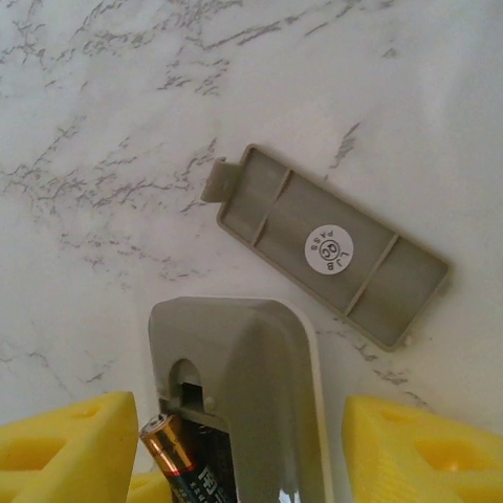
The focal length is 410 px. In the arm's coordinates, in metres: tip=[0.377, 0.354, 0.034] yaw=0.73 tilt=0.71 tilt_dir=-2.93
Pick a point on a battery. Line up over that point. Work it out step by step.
Battery: at (192, 481)
Going straight down, the gripper lands at: (240, 414)
Gap right in the picture ≈ -0.011 m
Gap up in the picture ≈ -0.020 m
Picture right, in the arm's axes = (cos(yaw), sin(yaw)) = (cos(0.73), sin(0.73)) = (0.745, 0.667)
Picture up, in the arm's axes = (-sin(yaw), cos(yaw)) = (-0.667, 0.745)
Move = gap right × picture right + gap up × picture up = -0.011 × (0.745, 0.667) + (-0.020) × (-0.667, 0.745) = (0.005, -0.022) m
Target = tip + move = (0.377, 0.354) + (0.005, -0.022) = (0.382, 0.332) m
Length of the move = √(0.005² + (-0.022)²) = 0.023 m
Lined up already (within 0.02 m)? 0.023 ≥ 0.02, so no
